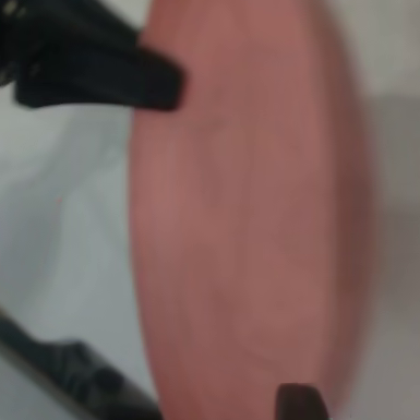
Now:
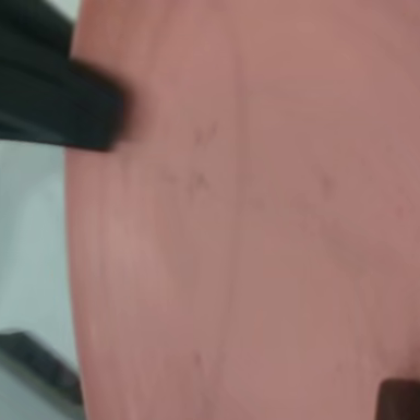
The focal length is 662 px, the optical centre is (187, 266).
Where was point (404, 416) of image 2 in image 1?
on the gripper
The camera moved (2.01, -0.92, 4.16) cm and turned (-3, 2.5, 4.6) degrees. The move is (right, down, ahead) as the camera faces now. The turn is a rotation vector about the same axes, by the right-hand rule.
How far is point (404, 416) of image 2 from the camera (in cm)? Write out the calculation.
Same point in image 1: it moves with the camera, so can't triangulate
Estimated depth ≈ 10.9 cm
